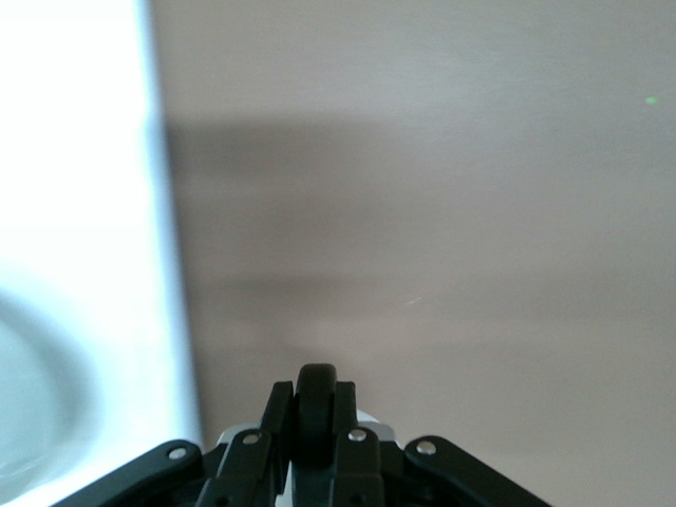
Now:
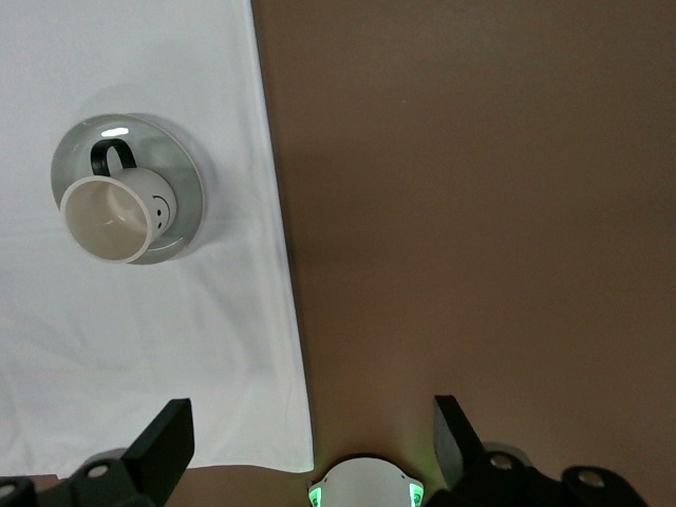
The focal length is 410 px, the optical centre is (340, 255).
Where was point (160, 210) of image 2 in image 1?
out of view
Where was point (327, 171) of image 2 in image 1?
[270, 390]
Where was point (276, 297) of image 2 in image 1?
out of view
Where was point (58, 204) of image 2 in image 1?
out of view
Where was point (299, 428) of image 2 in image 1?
out of view
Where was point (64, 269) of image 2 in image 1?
out of view
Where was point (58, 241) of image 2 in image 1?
out of view
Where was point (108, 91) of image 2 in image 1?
out of view
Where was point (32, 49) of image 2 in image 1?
out of view
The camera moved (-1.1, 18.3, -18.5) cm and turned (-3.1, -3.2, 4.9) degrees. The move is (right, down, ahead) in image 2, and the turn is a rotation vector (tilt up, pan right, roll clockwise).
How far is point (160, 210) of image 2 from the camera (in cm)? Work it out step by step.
Same point in image 1: out of view, so can't triangulate
Estimated depth ≈ 45.8 cm
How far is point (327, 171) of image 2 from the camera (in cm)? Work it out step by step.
Same point in image 1: (270, 390)
Lens distortion: small
Without the rotation = (270, 390) rotated by (3.1, 3.2, -4.9) degrees = (305, 369)
Parallax in y = 369 - 171 = 198 px
Pixels from centre = 369 - 255 = 114 px
Depth = (focal length × move down - pixels from centre × move ahead) / parallax = (410 × 18.3 - 114 × (-18.5)) / 198 = (7503 - (-2109)) / 198 = 9612 / 198 = 48.5 cm
